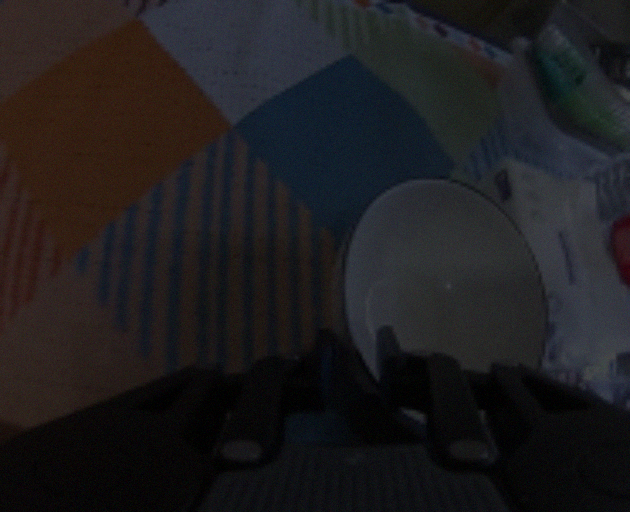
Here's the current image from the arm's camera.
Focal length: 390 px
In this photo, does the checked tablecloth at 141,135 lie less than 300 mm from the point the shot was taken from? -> yes
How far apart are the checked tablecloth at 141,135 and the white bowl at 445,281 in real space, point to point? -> 183 mm
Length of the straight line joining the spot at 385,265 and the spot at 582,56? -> 229 mm
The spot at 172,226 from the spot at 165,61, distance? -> 116 mm
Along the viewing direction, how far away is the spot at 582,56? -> 212 mm
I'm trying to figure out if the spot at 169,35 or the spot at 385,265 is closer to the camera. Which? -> the spot at 385,265
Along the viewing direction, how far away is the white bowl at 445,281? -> 183 mm
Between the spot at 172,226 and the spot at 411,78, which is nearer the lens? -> the spot at 172,226
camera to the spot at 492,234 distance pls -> 174 mm
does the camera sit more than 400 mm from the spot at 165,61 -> no
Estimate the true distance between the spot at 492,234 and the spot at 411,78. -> 170 mm
